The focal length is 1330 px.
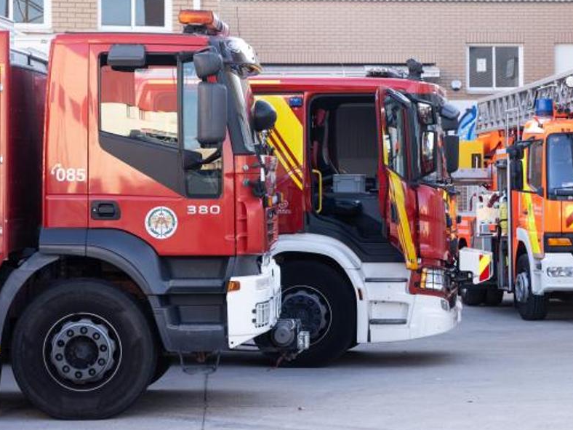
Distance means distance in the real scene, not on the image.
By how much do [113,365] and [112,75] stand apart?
2.10m

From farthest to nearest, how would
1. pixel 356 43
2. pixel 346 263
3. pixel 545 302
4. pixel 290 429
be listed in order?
pixel 356 43 > pixel 545 302 > pixel 346 263 > pixel 290 429

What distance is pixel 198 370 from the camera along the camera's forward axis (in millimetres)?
9782

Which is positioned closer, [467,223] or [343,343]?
[343,343]

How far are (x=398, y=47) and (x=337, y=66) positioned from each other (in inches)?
55.7

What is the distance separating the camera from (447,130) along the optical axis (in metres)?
13.5

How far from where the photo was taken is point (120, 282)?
995 cm

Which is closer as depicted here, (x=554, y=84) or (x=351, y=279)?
(x=351, y=279)

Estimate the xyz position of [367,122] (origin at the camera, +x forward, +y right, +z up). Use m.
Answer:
(12.84, 0.78, 0.89)

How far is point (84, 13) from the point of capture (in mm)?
18997

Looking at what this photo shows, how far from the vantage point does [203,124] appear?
9.17m

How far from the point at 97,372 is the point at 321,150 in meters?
4.09

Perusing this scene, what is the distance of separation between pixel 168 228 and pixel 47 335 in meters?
1.16

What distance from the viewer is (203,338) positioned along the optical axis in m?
9.60

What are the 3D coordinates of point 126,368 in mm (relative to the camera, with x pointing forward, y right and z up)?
(9634, -1155, -1105)

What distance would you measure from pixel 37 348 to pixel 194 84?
2.21 meters

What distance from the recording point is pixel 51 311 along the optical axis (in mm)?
9619

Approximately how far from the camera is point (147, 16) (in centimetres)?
1939

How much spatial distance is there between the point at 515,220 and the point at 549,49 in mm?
12145

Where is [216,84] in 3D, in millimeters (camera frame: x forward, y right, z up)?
(9220, -487, 903)

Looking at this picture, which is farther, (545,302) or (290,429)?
(545,302)

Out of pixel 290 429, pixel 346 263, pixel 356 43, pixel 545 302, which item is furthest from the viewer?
pixel 356 43

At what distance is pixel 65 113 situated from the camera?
9.64 meters
